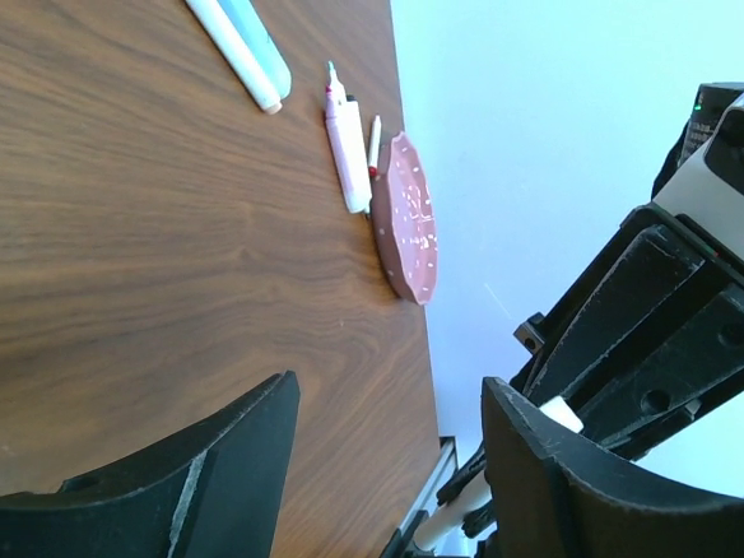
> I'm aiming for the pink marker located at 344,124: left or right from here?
Left
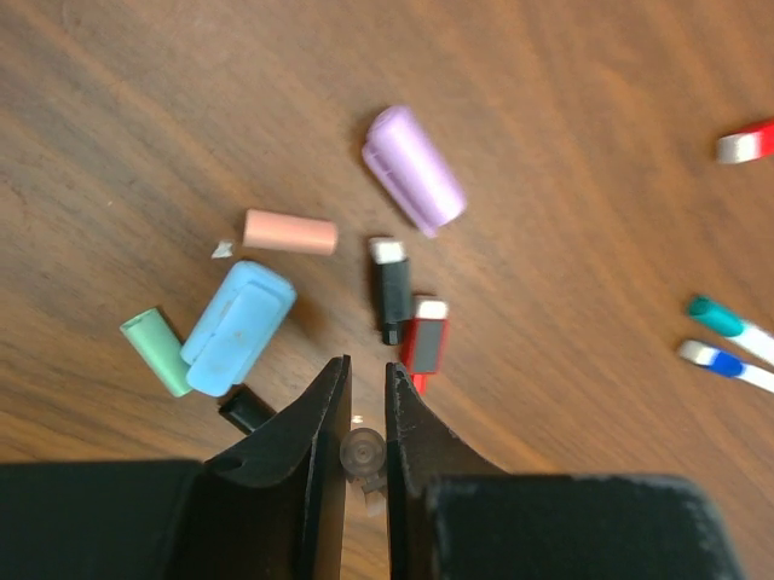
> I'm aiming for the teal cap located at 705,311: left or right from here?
Right
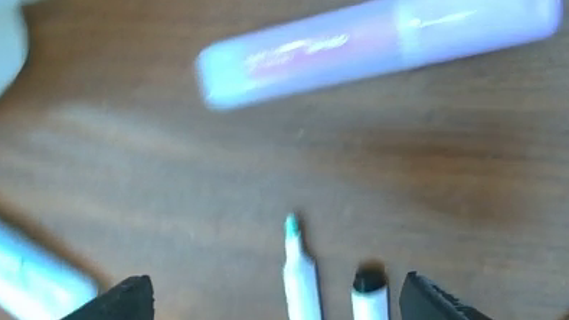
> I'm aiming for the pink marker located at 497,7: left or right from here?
Right
